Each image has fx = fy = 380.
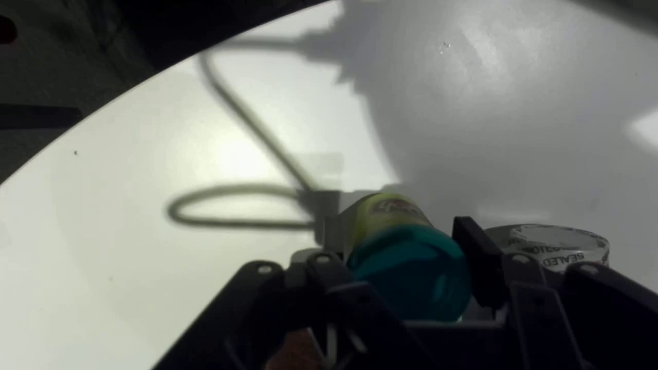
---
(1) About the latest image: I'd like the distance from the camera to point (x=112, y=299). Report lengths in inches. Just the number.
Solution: 8.3
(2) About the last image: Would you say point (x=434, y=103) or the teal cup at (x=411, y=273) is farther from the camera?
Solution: point (x=434, y=103)
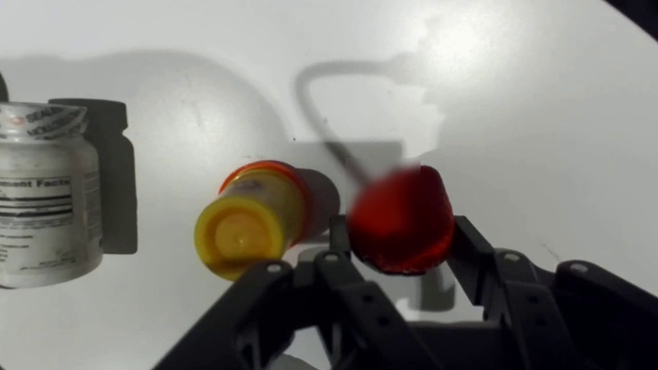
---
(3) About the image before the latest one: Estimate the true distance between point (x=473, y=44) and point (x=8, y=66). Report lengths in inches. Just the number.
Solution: 43.3
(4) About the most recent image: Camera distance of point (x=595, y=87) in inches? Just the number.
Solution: 7.5
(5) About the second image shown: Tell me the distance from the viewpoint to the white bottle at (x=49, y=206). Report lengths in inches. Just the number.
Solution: 6.6
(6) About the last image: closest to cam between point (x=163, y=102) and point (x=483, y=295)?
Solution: point (x=483, y=295)
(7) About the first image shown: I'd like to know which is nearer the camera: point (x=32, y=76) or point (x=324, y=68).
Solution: point (x=324, y=68)
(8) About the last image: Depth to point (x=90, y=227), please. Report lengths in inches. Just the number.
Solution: 7.4
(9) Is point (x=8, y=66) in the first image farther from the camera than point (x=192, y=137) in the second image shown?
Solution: yes
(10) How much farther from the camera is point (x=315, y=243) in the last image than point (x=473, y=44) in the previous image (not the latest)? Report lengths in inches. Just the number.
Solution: 1.1
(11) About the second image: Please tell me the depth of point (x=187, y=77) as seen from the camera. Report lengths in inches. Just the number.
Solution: 7.7
